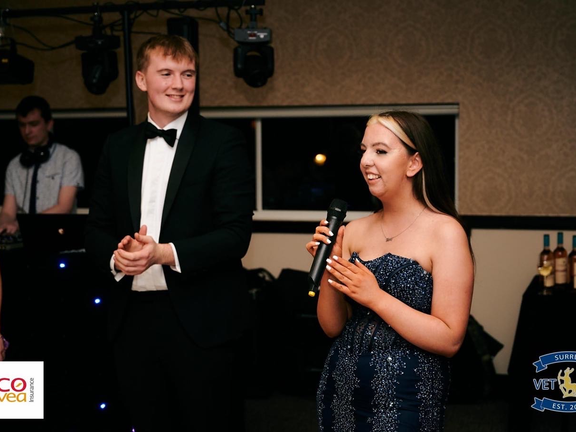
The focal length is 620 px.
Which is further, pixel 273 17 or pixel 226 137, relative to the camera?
pixel 273 17

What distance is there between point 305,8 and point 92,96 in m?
1.74

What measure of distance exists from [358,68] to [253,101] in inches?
31.1

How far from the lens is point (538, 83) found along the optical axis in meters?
4.04

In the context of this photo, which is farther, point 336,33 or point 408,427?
point 336,33

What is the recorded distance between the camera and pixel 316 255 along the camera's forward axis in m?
1.53

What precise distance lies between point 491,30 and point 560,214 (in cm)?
129

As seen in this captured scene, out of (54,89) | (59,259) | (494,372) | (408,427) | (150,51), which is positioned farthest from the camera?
(54,89)

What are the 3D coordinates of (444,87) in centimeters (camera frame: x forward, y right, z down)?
(419, 105, -87)

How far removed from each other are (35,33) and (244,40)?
2.26 meters

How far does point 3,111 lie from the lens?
4974mm

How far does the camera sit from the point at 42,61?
481cm

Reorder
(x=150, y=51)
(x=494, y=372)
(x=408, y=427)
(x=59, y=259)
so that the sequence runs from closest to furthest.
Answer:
1. (x=408, y=427)
2. (x=150, y=51)
3. (x=59, y=259)
4. (x=494, y=372)

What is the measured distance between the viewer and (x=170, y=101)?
6.67ft

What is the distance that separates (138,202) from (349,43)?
2734mm

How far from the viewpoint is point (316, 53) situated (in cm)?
438

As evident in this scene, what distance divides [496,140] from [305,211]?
4.73 feet

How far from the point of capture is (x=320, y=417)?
1682 millimetres

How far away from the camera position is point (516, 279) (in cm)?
412

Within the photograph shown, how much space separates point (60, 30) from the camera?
15.6 feet

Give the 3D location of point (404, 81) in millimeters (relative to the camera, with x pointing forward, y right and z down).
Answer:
(4242, 796, -917)

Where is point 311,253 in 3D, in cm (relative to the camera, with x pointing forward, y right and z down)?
(157, 6, 9)

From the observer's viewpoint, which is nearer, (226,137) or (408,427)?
(408,427)
